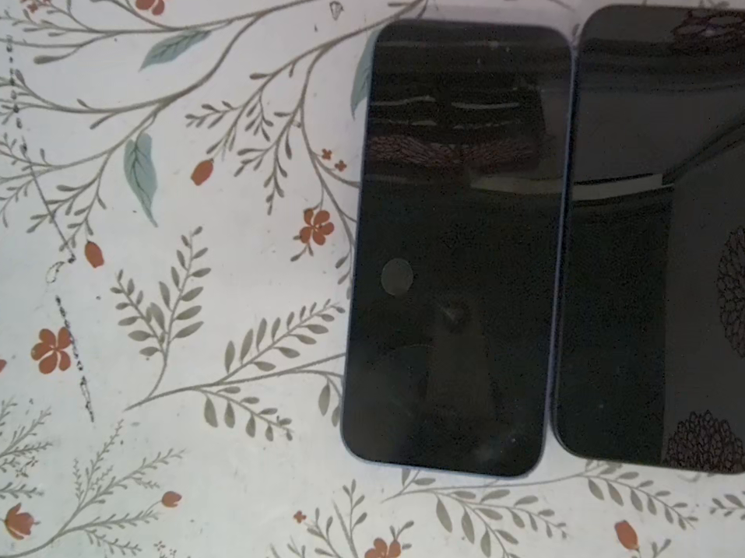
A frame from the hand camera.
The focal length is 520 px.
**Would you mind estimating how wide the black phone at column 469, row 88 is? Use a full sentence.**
The black phone at column 469, row 88 measures 71 millimetres across.

